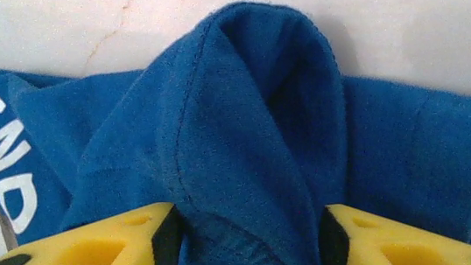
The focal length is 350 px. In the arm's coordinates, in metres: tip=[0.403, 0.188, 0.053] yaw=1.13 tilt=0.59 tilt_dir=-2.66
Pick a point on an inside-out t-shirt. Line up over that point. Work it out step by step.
Inside-out t-shirt: at (256, 132)
Going straight down, the gripper lands at: (251, 220)
Gap right in the picture ≈ 0.005 m
Gap up in the picture ≈ 0.025 m
Picture right, in the arm's axes = (cos(yaw), sin(yaw)) = (cos(1.13), sin(1.13)) = (0.427, 0.904)
Picture up, in the arm's axes = (-sin(yaw), cos(yaw)) = (-0.904, 0.427)
Move = gap right · picture right + gap up · picture up = 0.005 · (0.427, 0.904) + 0.025 · (-0.904, 0.427) = (-0.020, 0.015) m
Goal = tip + move = (0.403, 0.188) + (-0.020, 0.015) = (0.383, 0.203) m
Length of the move = √((-0.020)² + 0.015²) = 0.025 m
Lined up before the move (within 0.02 m)? 0.025 ≥ 0.02, so no
